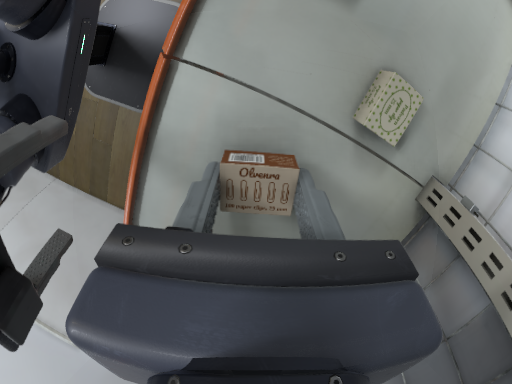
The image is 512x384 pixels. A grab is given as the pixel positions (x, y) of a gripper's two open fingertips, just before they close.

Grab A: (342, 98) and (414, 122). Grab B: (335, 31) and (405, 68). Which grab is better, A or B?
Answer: A

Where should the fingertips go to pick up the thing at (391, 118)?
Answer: [[353, 132], [412, 82]]

